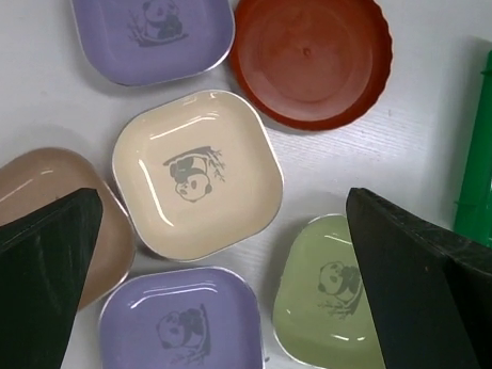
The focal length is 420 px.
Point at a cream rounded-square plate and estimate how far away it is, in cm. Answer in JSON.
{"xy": [197, 174], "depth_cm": 41.2}
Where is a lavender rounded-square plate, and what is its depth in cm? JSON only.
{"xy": [153, 12], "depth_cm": 41.6}
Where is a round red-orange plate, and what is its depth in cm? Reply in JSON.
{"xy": [312, 49], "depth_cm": 43.8}
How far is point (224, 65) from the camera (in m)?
0.42
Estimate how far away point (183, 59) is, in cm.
41.7
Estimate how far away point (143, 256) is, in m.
0.40
